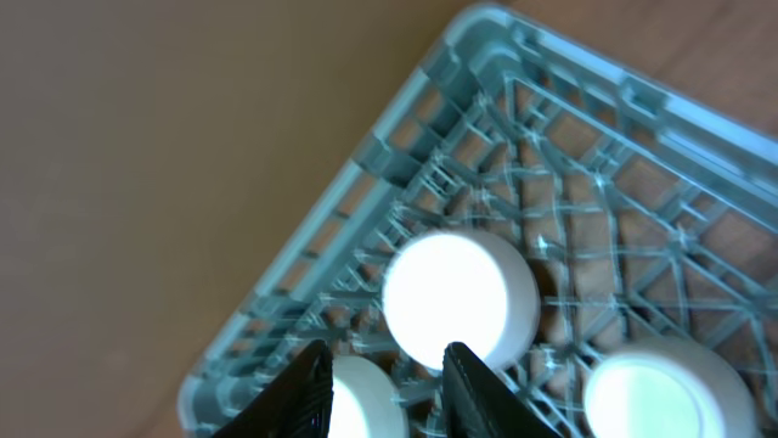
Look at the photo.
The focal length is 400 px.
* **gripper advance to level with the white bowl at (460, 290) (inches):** 6.3
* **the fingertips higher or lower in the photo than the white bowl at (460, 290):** lower
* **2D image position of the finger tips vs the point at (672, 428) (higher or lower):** higher
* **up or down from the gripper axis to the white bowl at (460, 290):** down
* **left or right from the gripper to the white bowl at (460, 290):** right
